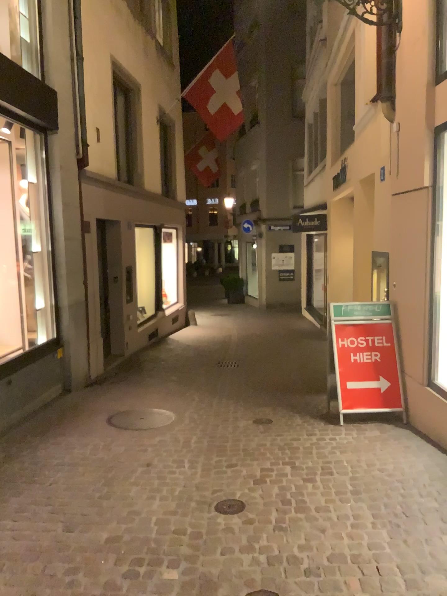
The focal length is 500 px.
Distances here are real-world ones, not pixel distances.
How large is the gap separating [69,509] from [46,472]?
0.66m

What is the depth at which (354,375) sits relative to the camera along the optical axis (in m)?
4.86

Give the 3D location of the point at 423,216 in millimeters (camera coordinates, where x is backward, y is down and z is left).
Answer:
(-4320, -648, -1740)

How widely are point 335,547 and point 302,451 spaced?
4.46 ft

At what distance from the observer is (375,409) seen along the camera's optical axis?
4.83 m

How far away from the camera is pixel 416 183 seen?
4.32 metres

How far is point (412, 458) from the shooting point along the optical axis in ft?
12.5

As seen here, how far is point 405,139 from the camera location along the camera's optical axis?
4.37 metres

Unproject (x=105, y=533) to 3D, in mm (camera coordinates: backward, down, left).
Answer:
(-2951, 1428, 696)

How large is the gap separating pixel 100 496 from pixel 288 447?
63.3 inches

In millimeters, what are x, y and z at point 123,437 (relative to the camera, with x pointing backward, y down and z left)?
(-4520, 1324, 897)

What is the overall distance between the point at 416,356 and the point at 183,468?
2.29 meters

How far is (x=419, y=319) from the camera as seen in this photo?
449 centimetres

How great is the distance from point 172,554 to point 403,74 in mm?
4081

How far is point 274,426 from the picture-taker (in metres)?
4.75

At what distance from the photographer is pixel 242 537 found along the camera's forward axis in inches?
113

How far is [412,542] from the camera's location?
274 centimetres
